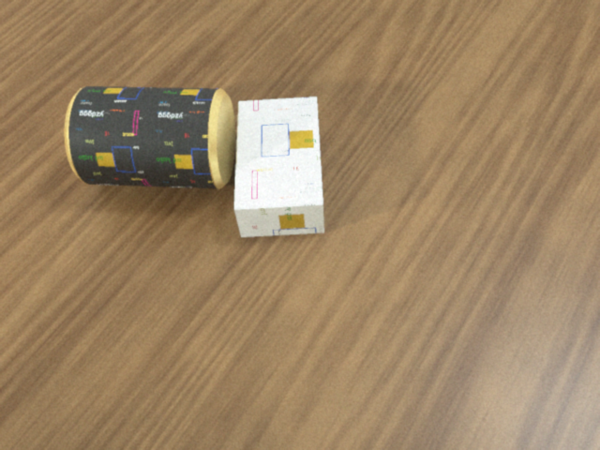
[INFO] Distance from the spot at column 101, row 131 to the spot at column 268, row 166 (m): 0.119
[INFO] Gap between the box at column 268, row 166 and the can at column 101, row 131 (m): 0.004
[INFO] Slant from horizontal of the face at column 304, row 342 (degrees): 0
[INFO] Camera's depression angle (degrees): 56
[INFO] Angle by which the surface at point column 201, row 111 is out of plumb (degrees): 80
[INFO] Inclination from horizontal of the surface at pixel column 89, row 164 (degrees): 74
